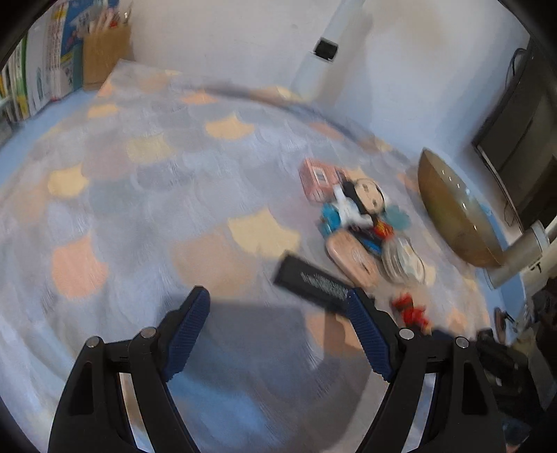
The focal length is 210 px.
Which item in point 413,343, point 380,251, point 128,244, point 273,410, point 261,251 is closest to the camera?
point 413,343

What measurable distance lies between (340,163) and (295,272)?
182 mm

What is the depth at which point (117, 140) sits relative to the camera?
16.1 cm

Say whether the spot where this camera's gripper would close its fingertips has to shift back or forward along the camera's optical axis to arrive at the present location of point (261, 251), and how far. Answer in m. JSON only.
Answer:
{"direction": "forward", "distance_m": 0.021}

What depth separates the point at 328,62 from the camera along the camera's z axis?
0.225 metres

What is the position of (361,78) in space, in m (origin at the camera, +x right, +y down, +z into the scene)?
(0.158, -0.287, 0.298)

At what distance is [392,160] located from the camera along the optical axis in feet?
1.135

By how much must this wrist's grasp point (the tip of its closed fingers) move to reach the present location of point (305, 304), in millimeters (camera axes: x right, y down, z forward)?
(20, 14, 8)

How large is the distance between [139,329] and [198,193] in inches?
4.32

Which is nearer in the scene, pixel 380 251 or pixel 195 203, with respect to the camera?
pixel 195 203

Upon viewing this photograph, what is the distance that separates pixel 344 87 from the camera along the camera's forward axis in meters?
0.317

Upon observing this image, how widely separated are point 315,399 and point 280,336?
4.9 centimetres

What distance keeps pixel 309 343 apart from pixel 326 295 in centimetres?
3.4

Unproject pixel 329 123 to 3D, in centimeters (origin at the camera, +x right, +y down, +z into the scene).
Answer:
(8.1, -16.7, 28.9)

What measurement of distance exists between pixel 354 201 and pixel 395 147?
1.158ft

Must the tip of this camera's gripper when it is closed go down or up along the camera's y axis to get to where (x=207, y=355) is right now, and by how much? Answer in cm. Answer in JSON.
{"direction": "down", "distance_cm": 3.3}

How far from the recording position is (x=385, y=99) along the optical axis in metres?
0.324

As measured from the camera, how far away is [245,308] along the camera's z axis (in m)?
0.124

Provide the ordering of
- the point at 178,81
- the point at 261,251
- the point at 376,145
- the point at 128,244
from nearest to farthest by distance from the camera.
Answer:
the point at 128,244
the point at 261,251
the point at 178,81
the point at 376,145

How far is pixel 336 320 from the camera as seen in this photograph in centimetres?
14.0

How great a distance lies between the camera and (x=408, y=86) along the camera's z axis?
28.9cm

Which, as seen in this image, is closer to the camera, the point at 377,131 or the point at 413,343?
the point at 413,343

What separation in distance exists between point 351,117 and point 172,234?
1.301 feet

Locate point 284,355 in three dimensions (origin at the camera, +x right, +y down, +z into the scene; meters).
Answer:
(0.005, 0.074, 0.114)

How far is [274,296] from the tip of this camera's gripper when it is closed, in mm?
8

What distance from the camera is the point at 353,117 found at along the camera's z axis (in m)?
0.365

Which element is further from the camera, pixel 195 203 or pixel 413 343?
pixel 195 203
